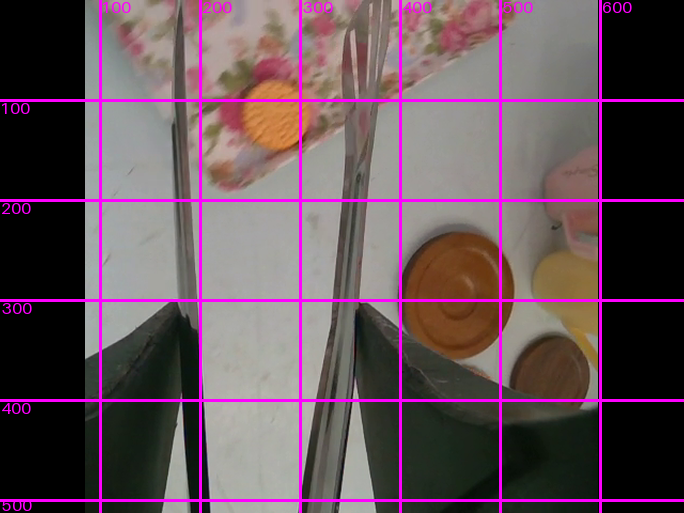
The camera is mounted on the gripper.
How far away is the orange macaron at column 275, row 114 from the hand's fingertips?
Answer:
roughly 21.3 centimeters
